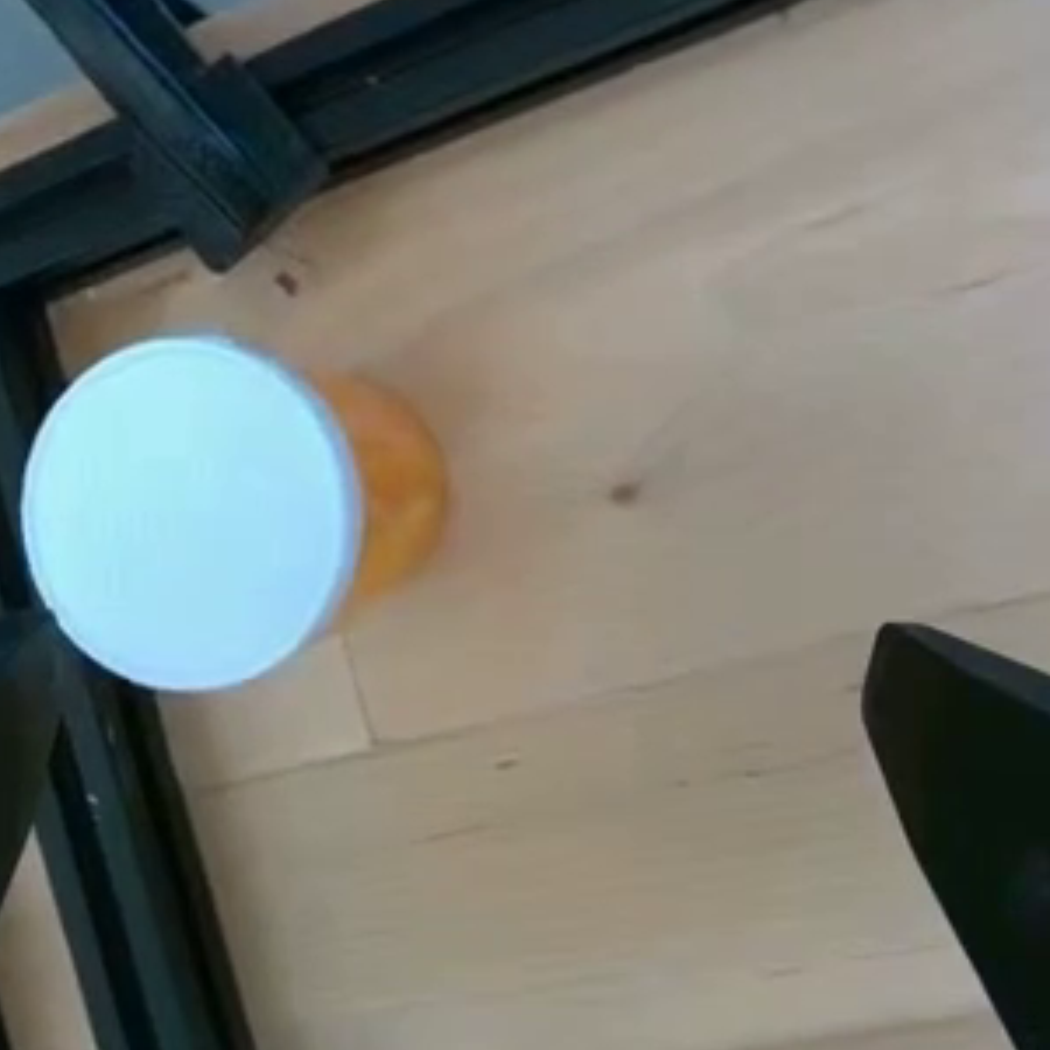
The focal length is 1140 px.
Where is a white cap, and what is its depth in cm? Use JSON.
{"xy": [194, 481], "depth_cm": 14.4}
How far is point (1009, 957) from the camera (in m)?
0.087
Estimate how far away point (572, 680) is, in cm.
19.7
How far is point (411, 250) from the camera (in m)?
0.202
